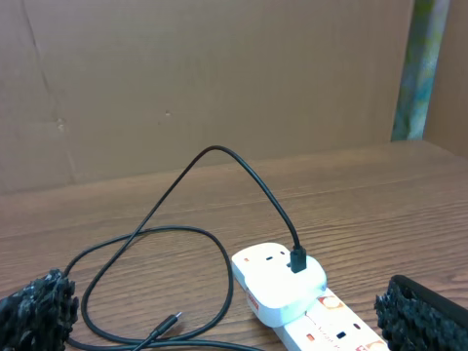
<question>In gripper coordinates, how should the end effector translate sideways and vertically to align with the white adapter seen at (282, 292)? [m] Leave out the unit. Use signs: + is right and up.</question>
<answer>[0.04, -0.13]</answer>
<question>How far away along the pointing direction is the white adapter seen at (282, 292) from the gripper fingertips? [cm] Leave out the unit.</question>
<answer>13</answer>
